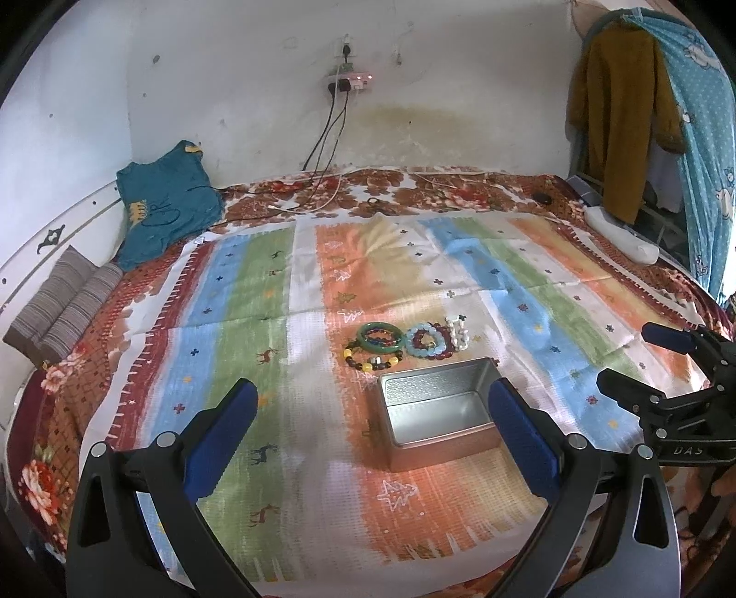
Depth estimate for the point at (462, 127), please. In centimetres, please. Around 100.9 centimeters.
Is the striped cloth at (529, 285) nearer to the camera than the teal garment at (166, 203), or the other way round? The striped cloth.
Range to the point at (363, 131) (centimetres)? Around 98.5 centimeters.
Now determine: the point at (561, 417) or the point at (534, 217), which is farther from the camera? The point at (534, 217).
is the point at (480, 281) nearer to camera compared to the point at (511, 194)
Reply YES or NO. YES.
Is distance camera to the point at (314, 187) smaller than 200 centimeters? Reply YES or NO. YES.
